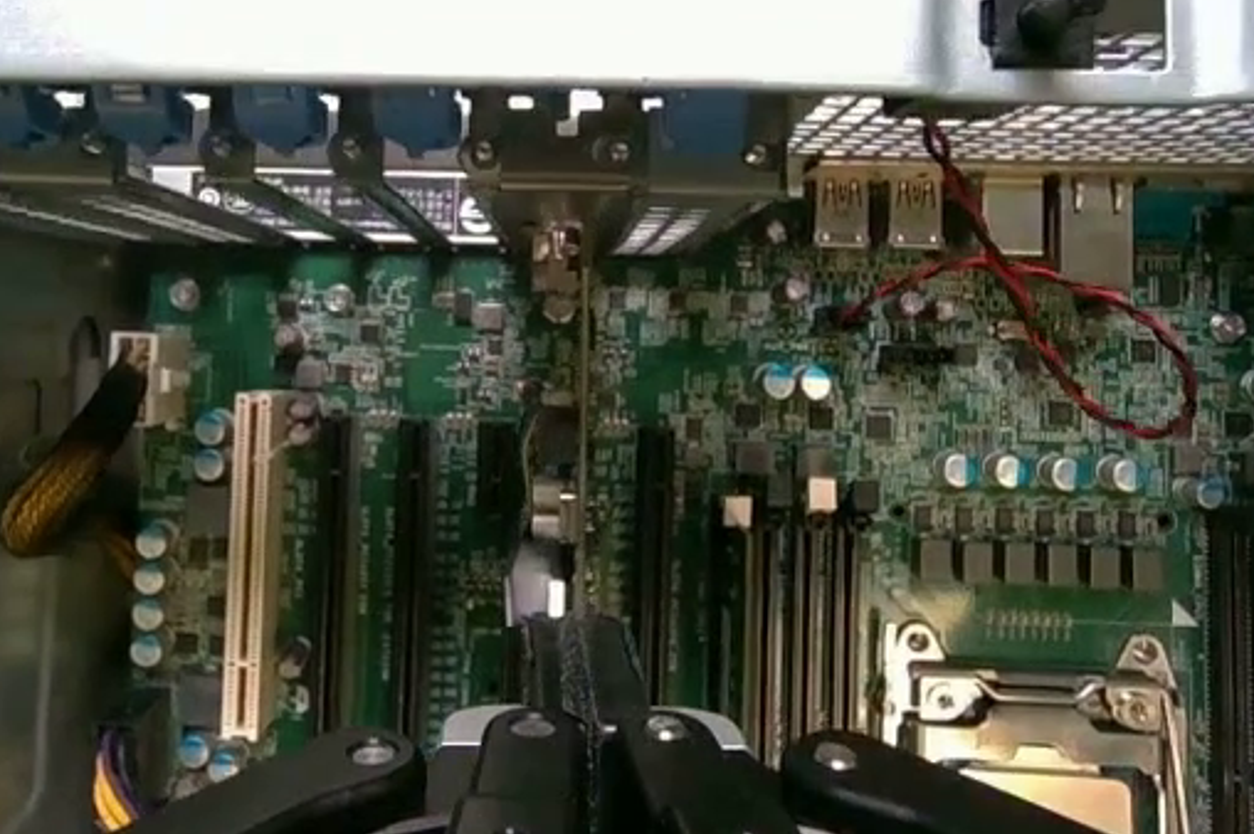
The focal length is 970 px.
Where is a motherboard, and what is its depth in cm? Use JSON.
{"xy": [865, 524], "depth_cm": 23.4}
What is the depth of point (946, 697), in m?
0.240
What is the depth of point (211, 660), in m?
0.255
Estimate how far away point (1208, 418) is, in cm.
24.5
